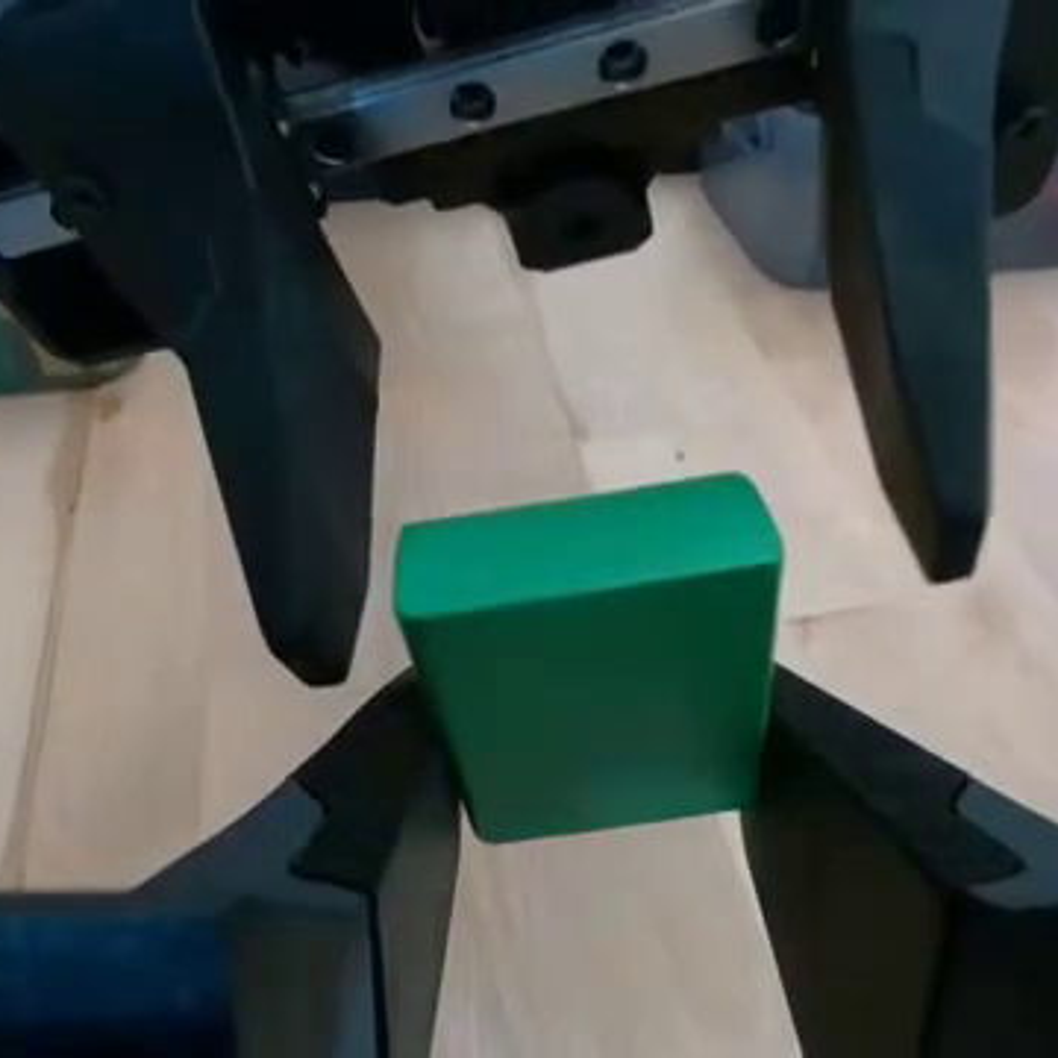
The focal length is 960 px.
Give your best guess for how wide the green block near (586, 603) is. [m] About 0.030 metres.
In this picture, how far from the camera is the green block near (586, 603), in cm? About 7.6 centimetres.
